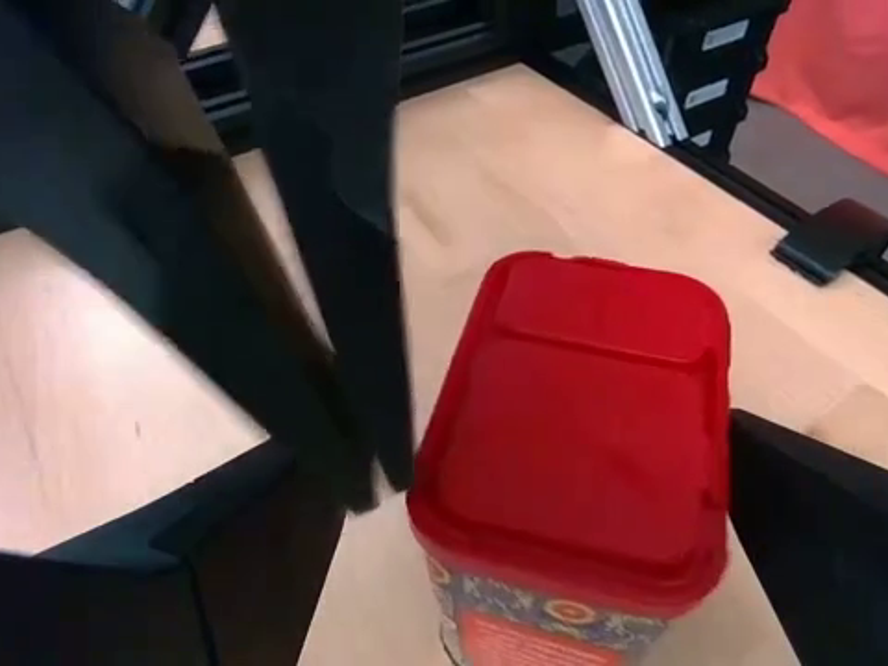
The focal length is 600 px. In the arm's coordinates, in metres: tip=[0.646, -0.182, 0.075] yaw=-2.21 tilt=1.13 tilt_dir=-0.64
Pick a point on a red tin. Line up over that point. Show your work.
Red tin: at (576, 444)
Going straight down, the gripper lands at: (533, 443)
Error right in the picture ≈ 0.005 m
Error up in the picture ≈ -0.011 m
Picture right, in the arm's axes = (cos(yaw), sin(yaw)) = (cos(-2.21), sin(-2.21)) = (-0.597, -0.803)
Picture up, in the arm's axes = (-sin(yaw), cos(yaw)) = (0.803, -0.597)
Move = error right · picture right + error up · picture up = 0.005 · (-0.597, -0.803) + (-0.011) · (0.803, -0.597) = (-0.012, 0.003) m
Target = tip + move = (0.646, -0.182) + (-0.012, 0.003) = (0.634, -0.179) m
Distance to move = √((-0.012)² + 0.003²) = 0.012 m
Lined up before moving (within 0.02 m)? 0.012 < 0.02, so yes
